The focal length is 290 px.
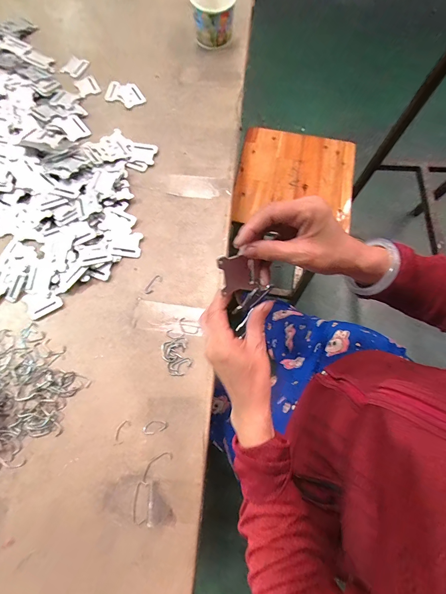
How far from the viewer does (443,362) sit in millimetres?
735

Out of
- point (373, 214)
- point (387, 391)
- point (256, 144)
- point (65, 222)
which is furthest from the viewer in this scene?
point (373, 214)

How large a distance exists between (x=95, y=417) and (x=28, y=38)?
821 mm

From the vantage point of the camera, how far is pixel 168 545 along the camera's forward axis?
0.377m

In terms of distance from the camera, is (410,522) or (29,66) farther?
(29,66)

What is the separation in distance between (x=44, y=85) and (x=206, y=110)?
322mm

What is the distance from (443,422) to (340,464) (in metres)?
0.162

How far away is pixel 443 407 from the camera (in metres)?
0.231

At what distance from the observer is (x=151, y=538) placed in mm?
380

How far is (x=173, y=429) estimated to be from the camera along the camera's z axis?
41.8 cm

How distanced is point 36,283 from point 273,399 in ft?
1.490

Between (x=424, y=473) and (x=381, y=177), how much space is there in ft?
4.465

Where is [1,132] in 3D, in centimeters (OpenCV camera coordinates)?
(-39.9, -29.6, 52.3)

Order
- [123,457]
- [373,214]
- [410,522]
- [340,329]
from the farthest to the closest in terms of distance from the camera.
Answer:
[373,214], [340,329], [123,457], [410,522]

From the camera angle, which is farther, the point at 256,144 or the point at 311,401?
the point at 256,144

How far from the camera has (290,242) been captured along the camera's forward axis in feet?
0.884

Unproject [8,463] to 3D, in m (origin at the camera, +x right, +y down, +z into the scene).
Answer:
(-0.296, 0.230, 0.401)

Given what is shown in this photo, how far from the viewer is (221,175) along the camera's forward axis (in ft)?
1.766

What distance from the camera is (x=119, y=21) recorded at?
0.659m

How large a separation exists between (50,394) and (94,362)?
73 millimetres

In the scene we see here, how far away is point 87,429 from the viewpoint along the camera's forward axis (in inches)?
16.34

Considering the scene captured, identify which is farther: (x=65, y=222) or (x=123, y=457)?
(x=65, y=222)

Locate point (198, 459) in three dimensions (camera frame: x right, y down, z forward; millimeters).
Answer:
(-35, 230, 409)
